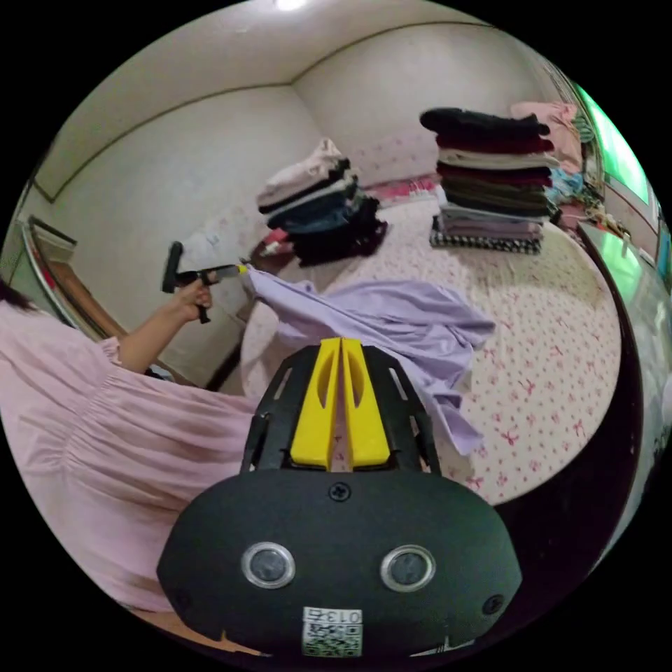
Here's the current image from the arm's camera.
sensor-to-point (456,244) distance (cm) ... 61.2
nearer of point (315,244) and point (388,272) ... point (388,272)
point (204,355) observed depth (cm) ... 212.8
depth of point (483,301) (cm) ... 43.7
point (365,302) depth from viewpoint (cm) ... 62.9
depth to point (430,284) (cm) ... 51.5
point (483,301) / point (204,355) distance (cm) ... 267.6
